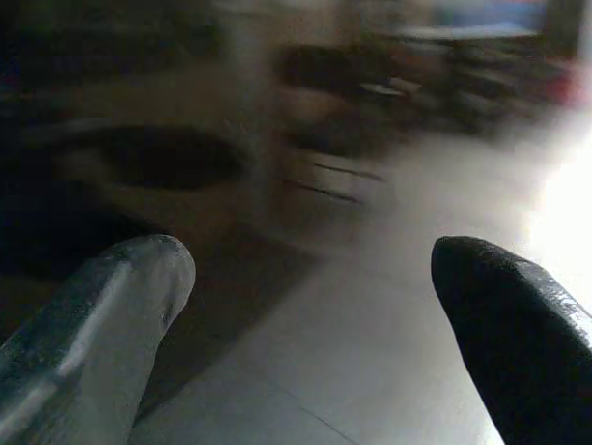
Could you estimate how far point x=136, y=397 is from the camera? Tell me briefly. 73 mm or so.
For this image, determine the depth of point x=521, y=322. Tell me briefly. I'd estimate 68 mm.
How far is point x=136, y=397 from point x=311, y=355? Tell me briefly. Approximately 855 mm.
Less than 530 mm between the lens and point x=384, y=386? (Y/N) N
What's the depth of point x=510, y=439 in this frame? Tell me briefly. The depth is 71 mm.
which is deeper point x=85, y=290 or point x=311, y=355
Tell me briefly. Point x=311, y=355 is farther.
